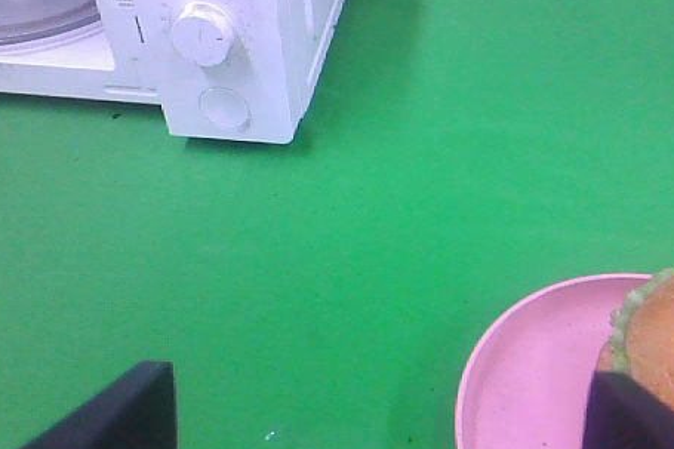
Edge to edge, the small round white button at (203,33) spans 0.035m.
